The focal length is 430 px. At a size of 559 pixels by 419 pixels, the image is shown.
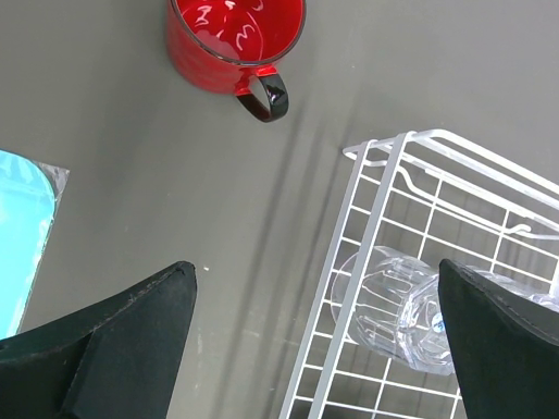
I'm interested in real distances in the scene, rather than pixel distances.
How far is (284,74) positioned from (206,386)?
0.885 ft

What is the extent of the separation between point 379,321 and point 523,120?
0.320 meters

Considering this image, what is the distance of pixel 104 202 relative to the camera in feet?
1.072

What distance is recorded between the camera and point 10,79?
0.310 meters

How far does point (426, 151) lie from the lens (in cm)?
41.3

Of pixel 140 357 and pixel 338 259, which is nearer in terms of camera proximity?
pixel 140 357

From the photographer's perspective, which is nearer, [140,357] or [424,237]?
[140,357]

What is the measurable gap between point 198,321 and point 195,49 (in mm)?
204

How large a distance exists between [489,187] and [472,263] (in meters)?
0.084

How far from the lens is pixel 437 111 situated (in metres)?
0.420

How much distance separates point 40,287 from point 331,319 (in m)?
0.230

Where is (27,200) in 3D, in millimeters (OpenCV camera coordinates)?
(-177, -6, 311)

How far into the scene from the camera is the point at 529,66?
460 millimetres

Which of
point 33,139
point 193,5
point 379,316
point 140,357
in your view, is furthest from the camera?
point 193,5

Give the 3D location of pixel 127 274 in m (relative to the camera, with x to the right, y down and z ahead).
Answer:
(-0.115, 0.050, 0.330)

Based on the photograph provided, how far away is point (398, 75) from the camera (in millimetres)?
406

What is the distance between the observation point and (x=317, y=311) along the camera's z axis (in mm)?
325

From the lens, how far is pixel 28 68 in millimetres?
314

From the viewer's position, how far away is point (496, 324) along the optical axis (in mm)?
94

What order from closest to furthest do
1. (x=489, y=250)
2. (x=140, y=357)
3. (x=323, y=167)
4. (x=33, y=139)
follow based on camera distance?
(x=140, y=357)
(x=33, y=139)
(x=323, y=167)
(x=489, y=250)

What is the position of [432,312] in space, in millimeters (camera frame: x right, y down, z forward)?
(99, 67, 266)

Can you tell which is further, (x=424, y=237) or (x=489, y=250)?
(x=489, y=250)

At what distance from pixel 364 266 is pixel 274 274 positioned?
10.7 centimetres
